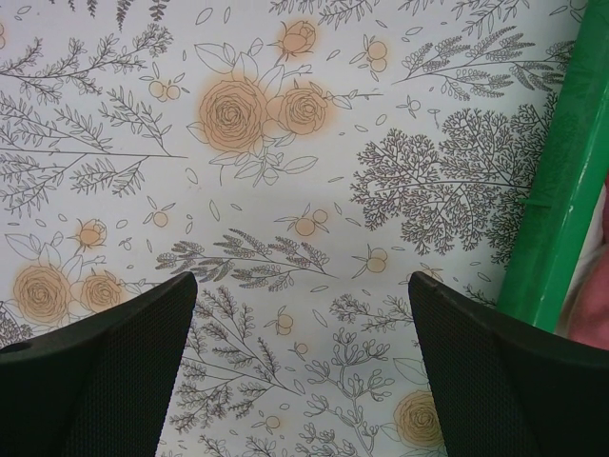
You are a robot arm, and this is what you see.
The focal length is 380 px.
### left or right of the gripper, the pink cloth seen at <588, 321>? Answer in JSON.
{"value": "right"}

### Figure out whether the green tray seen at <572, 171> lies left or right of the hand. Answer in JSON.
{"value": "right"}

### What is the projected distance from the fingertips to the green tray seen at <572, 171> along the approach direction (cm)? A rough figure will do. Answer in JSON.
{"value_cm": 4}

